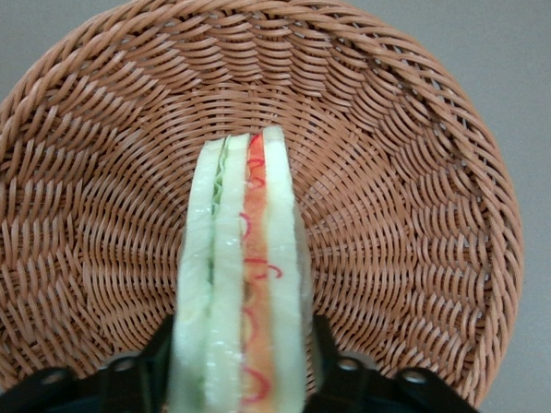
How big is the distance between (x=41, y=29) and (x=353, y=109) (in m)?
0.20

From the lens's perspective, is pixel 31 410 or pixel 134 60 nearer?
pixel 31 410

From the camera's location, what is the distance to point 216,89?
0.21 metres

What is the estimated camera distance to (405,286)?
0.22 meters

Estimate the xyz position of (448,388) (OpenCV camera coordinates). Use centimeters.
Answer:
(4.9, 5.2, 9.9)

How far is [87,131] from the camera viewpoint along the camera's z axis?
0.673 feet

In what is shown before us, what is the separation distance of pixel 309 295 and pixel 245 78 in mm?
129

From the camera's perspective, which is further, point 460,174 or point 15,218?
point 15,218

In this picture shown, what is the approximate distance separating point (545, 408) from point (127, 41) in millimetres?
355

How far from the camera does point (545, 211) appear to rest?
233 millimetres

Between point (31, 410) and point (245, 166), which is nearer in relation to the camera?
point (31, 410)

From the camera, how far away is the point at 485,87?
0.736 feet

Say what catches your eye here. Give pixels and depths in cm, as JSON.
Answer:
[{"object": "sandwich", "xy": [241, 266], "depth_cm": 14.8}, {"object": "basket weave", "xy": [393, 202], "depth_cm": 22.0}]

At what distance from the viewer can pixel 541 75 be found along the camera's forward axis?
223mm

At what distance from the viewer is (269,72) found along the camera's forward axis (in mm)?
206

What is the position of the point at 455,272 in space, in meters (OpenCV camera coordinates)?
(0.102, 0.037, 0.201)

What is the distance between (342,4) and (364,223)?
11.8 cm

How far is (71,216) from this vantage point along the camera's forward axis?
0.22 meters
